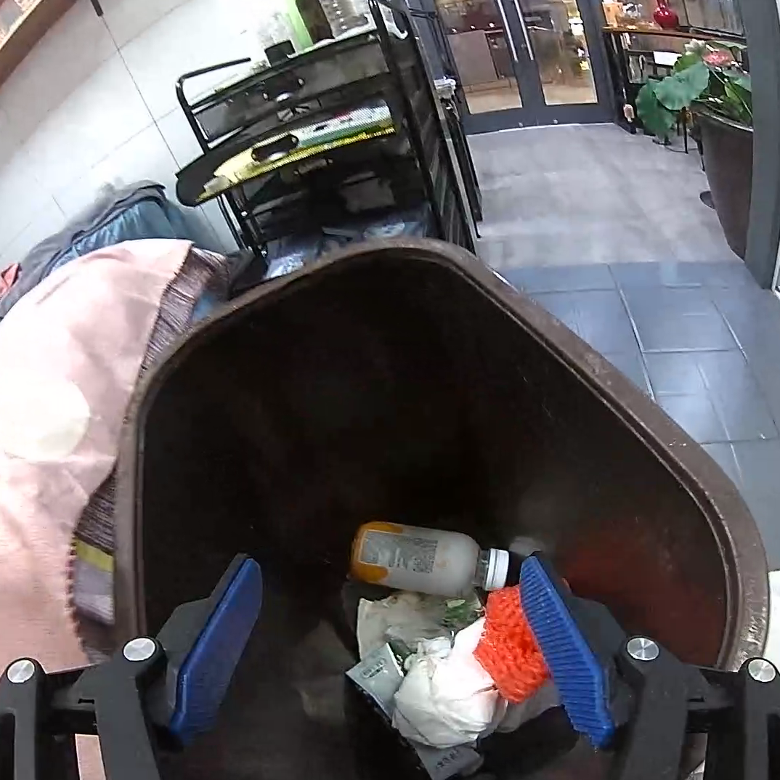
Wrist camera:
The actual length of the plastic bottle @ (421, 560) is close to fourteen centimetres.
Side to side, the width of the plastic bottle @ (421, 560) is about six centimetres.
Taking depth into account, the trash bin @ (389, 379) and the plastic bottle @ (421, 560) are seventeen centimetres apart.
